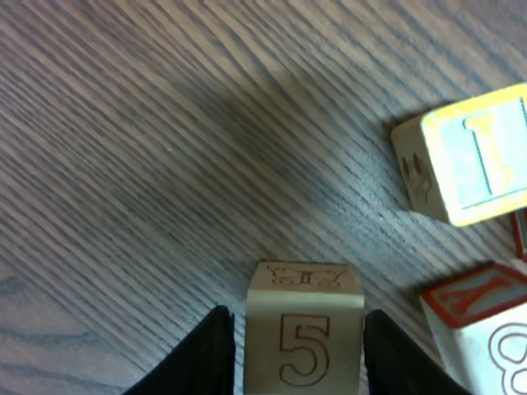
Which direction, right or left, do you sweep the pretzel cube @ (509,340) to get it closer to the gripper, as the camera sees it?
Left
Which side of the pretzel cube @ (509,340) is its near side to the gripper, left or right, as the camera sees it?
Left
